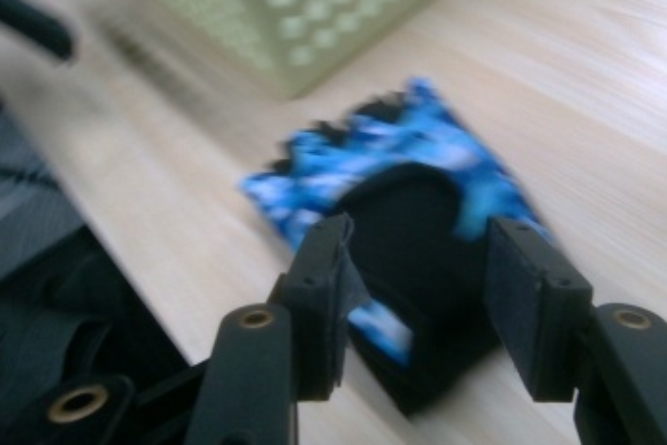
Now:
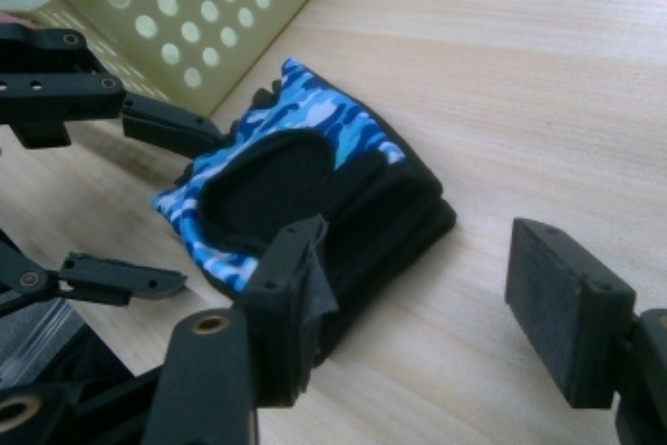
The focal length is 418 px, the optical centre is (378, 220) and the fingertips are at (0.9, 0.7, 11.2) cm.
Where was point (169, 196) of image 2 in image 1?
[264, 184]
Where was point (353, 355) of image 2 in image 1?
[445, 415]
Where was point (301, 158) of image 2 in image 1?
[426, 196]
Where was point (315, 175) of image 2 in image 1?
[441, 222]
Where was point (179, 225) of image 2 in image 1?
[286, 227]
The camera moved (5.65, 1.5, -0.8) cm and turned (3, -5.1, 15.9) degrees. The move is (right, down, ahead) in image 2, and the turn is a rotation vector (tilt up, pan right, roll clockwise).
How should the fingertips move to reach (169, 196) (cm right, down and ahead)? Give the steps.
Match in image 1: (264, 184)
Lens distortion: small
With the camera's turn undone = (264, 184) rotated by (-3, 5.1, -15.9) degrees = (300, 233)
Disparity in x = 300 - 169 = 131 px
Pixels from centre = 300 - 378 = -78 px
Depth = (focal length × move right - pixels from centre × move ahead) / disparity = (418 × 5.65 - (-78) × (-0.8)) / 131 = (2361.7 - 62.4) / 131 = 2299.3 / 131 = 17.6 cm
Right of the camera = (x - centre x) × depth / focal length = (169 - 378) × 17.6 / 418 = -8.8 cm
Down from the camera = (y - centre y) × depth / focal length = (196 - 220) × 17.6 / 418 = -1.0 cm
From the fingertips = (right, down, depth) - fingertips = (-8.8, -1.0, 17.6) - (0.9, 0.7, 11.2) = (-9.7, -1.7, 6.4) cm
Between the fingers? no
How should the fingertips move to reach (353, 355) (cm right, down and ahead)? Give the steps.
Match in image 1: (445, 415)
Lens distortion: small
With the camera's turn undone = (445, 415) rotated by (-3, 5.1, -15.9) degrees = (543, 415)
Disparity in x = 543 - 353 = 190 px
Pixels from centre = 543 - 378 = 165 px
Depth = (focal length × move right - pixels from centre × move ahead) / disparity = (418 × 5.65 - 165 × (-0.8)) / 190 = (2361.7 - (-132)) / 190 = 2493.7 / 190 = 13.1 cm
Right of the camera = (x - centre x) × depth / focal length = (353 - 378) × 13.1 / 418 = -0.8 cm
Down from the camera = (y - centre y) × depth / focal length = (355 - 220) × 13.1 / 418 = 4.2 cm
From the fingertips = (right, down, depth) - fingertips = (-0.8, 4.2, 13.1) - (0.9, 0.7, 11.2) = (-1.7, 3.5, 1.9) cm
Between the fingers? no
